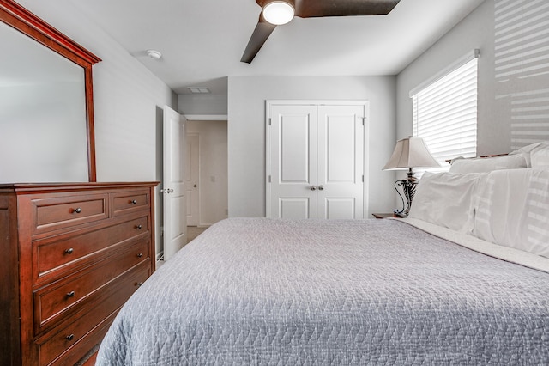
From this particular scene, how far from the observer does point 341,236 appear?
138cm

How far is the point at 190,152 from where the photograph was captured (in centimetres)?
566

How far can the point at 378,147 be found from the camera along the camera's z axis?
11.4 ft

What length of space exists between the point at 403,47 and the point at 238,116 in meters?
2.06

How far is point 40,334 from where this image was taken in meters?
1.20

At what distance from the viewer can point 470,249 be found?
1.08 meters

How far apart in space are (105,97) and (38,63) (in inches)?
30.0

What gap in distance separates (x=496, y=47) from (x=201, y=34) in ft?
7.93

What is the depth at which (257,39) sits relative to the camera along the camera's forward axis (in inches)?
78.0

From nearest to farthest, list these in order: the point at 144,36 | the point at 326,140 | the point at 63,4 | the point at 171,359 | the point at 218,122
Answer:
1. the point at 171,359
2. the point at 63,4
3. the point at 144,36
4. the point at 326,140
5. the point at 218,122

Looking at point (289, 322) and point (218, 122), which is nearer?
point (289, 322)

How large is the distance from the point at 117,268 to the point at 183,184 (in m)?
2.42

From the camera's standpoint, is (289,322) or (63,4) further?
(63,4)

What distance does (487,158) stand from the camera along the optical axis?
1.60 metres

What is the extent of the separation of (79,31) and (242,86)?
1.79m

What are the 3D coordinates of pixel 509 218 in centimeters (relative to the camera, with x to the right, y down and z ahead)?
(101, 15, 110)

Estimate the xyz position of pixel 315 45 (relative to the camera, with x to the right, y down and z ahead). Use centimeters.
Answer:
(42, -141, 262)

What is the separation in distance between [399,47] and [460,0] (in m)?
0.73

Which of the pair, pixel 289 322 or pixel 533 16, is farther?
pixel 533 16

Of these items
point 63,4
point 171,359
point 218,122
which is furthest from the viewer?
point 218,122

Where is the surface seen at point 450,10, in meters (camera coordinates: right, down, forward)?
(1.44, -1.40, 2.08)

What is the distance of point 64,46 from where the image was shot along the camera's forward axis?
5.83ft

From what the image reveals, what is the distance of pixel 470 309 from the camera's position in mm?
628
